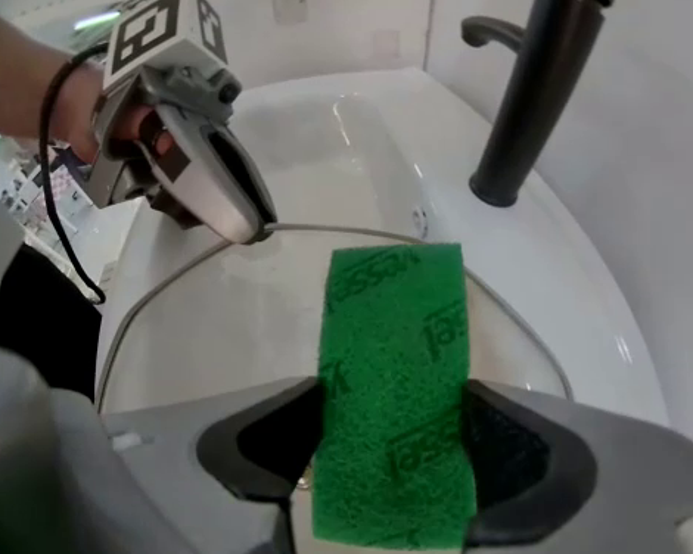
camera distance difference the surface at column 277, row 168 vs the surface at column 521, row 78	279 mm
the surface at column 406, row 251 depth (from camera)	106 mm
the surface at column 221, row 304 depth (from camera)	285 mm
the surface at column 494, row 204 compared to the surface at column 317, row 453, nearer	The surface at column 317, row 453
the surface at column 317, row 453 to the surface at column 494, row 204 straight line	203 mm
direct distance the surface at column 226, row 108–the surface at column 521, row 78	214 mm
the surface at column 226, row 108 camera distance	152 mm
